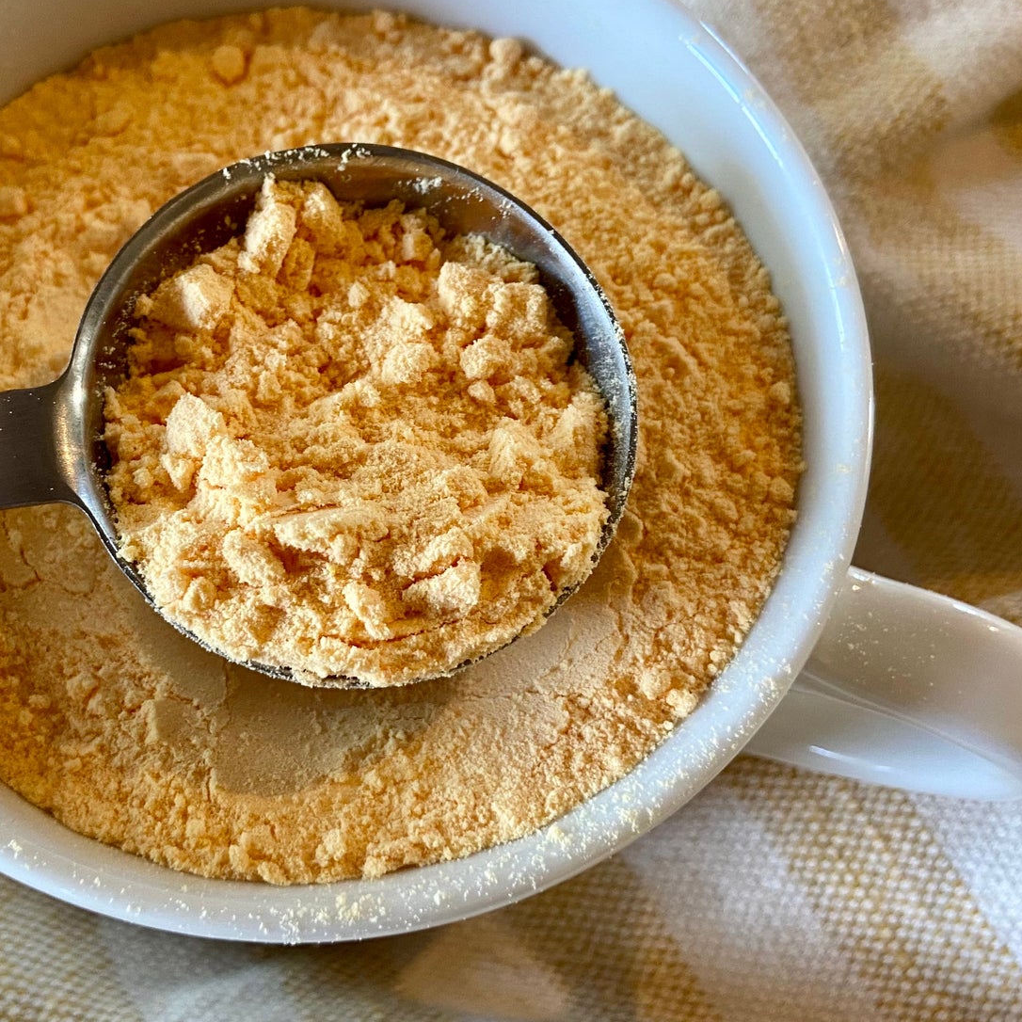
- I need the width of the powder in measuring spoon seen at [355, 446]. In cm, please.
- 3.9 centimeters
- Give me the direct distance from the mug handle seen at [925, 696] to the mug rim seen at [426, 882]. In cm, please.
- 4.4 centimeters
